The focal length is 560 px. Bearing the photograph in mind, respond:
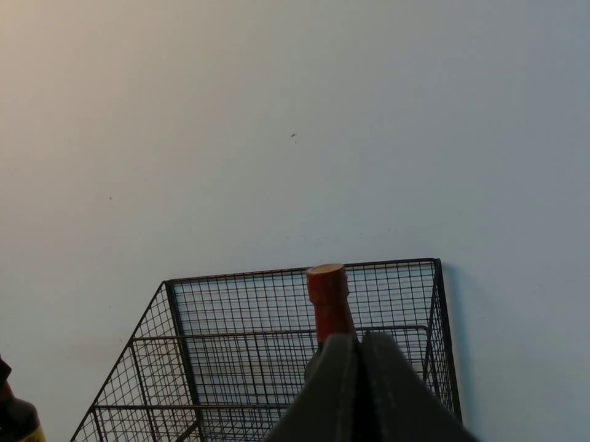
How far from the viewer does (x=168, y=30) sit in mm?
663

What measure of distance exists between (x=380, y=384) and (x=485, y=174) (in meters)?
0.515

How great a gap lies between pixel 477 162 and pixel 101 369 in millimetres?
596

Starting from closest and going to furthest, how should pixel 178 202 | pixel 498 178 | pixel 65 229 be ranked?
pixel 498 178 < pixel 178 202 < pixel 65 229

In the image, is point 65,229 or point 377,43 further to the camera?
point 65,229

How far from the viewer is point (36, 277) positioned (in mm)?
825

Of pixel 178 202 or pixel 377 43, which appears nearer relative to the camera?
pixel 377 43

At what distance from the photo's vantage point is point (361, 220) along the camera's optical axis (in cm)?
62.8

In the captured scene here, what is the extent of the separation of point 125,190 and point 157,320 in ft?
0.585

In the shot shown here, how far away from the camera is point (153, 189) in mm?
721

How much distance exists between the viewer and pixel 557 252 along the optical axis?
55.7cm

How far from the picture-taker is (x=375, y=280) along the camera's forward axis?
2.096 ft

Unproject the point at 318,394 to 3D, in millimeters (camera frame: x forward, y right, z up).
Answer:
(88, 4, -28)

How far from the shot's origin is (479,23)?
1.766ft

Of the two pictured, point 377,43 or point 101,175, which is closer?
point 377,43

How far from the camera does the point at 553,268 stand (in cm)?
56.1

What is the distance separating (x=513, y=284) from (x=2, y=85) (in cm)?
68.5

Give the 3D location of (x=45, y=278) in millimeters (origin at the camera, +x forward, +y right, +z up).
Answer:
(819, -350, -81)

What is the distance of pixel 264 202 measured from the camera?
0.668 meters

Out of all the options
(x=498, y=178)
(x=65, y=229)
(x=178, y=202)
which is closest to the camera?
(x=498, y=178)

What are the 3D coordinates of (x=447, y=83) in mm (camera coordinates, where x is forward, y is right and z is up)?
(561, 156, 140)

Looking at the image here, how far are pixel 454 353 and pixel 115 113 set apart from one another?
0.501 meters

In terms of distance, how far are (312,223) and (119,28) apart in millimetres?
325
